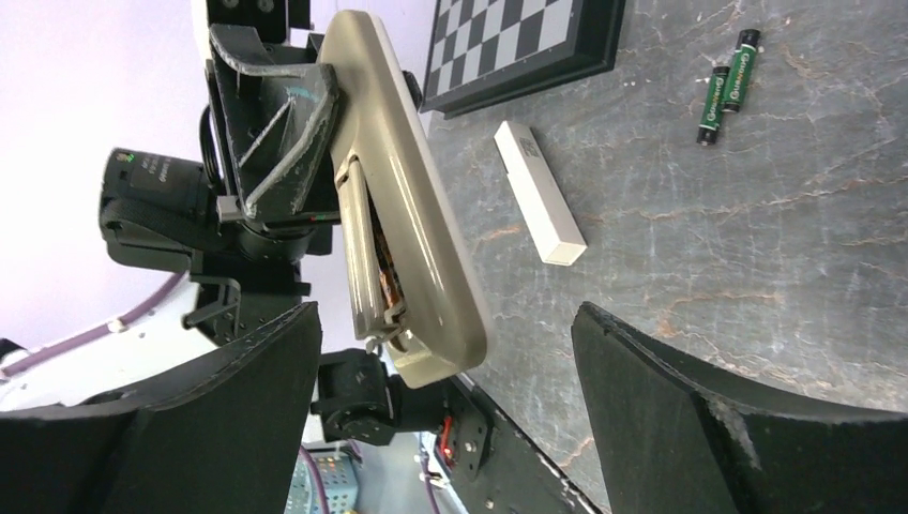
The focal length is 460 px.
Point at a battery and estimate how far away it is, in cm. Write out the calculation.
Position in the image: (710, 120)
Endpoints: (706, 144), (721, 66)
Size in pixels = sqrt((721 - 706)^2 + (144 - 66)^2) = 79 px
Physical size ≈ 4.3 cm
Depth = focal length * physical size / size in pixels = 460 * 4.3 / 79 = 25.0 cm
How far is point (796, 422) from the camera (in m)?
0.054
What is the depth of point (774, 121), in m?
0.237
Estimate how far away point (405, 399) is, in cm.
48.4
